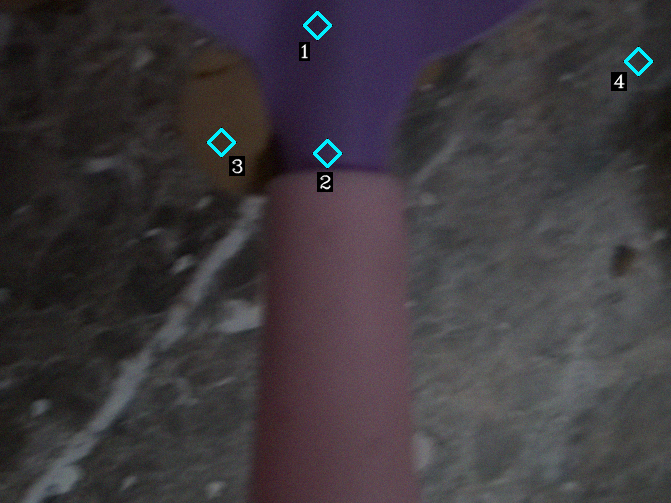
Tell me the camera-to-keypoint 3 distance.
Keypoint 3 sits about 0.083 metres away.
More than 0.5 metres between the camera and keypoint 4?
nope
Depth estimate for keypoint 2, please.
About 0.079 metres from the camera.
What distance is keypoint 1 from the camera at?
Roughly 0.082 metres.
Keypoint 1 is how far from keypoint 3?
roughly 0.018 metres
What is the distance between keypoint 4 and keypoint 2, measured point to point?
Roughly 0.150 metres.
